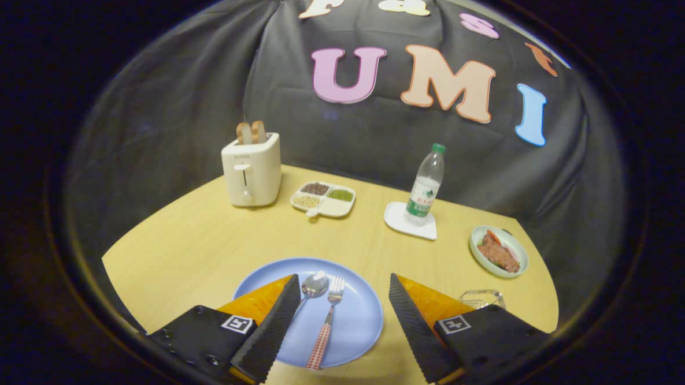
**Judge whether point (410, 169) lies more than 40 cm away from the camera. (Y/N)**
Y

**From the camera, how far is point (279, 211)? Report lengths in cm.**
44.1

**Depth of point (210, 107) from the viewer? Report lengths in cm.**
61.7

